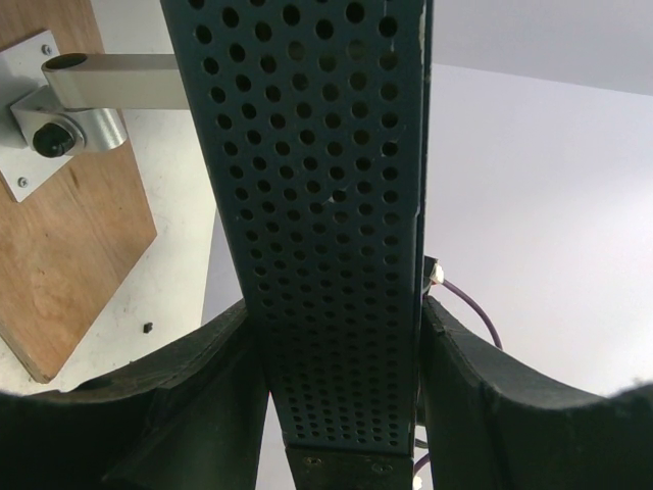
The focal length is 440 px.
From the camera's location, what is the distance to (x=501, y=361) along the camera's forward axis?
0.086 m

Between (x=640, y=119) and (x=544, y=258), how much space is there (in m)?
0.332

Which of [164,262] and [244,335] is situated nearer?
[244,335]

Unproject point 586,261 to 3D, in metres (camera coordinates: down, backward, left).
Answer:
(0.032, -0.817, -0.504)

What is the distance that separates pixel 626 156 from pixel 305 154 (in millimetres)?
947

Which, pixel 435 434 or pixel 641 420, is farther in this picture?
pixel 435 434

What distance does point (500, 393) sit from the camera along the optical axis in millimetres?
64

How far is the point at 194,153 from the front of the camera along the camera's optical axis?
2.277 feet

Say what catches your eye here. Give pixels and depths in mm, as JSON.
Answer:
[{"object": "metal post", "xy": [116, 82], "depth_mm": 315}]

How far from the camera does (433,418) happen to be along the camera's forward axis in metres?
0.110

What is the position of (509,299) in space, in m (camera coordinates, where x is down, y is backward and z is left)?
(0.105, -0.827, -0.354)

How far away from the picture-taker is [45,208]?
15.50 inches

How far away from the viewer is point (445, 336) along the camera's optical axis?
0.101 metres

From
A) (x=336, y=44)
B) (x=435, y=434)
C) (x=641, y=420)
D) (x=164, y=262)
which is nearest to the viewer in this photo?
(x=641, y=420)

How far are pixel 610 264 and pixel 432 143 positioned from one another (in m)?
0.420

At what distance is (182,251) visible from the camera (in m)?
0.702

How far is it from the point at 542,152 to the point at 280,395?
2.775 feet

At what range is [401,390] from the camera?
0.409 feet
